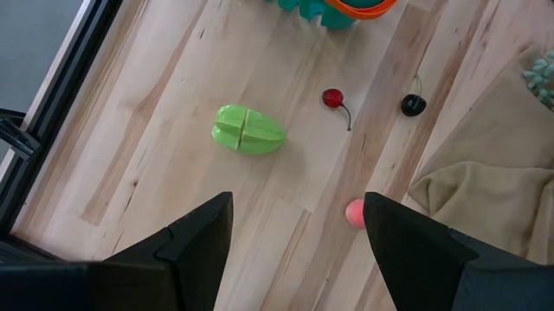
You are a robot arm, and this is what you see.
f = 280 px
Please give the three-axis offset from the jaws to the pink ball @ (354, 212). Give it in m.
right 0.071 m; down 0.105 m; forward 0.170 m
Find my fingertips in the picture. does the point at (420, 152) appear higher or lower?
higher
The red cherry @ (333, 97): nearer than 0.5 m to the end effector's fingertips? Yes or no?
yes
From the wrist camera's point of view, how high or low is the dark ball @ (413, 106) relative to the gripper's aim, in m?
up 0.003 m
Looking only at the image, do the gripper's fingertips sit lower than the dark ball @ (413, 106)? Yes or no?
yes
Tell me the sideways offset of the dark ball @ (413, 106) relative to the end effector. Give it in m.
right 0.139 m
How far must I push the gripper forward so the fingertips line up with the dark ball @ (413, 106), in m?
approximately 0.216 m
